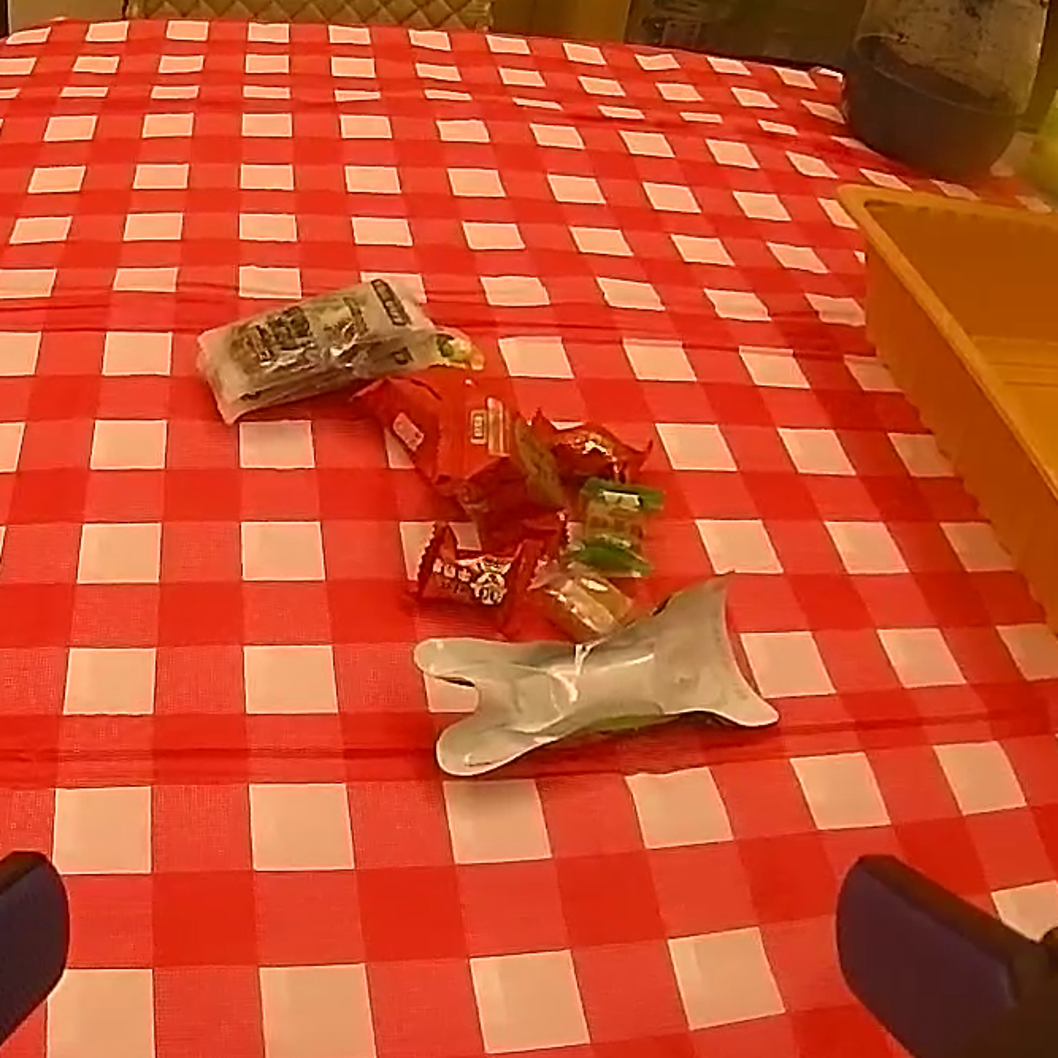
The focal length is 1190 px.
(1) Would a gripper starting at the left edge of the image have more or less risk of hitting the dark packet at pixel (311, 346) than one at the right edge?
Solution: more
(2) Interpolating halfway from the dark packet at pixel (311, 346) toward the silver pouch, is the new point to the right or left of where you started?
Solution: right
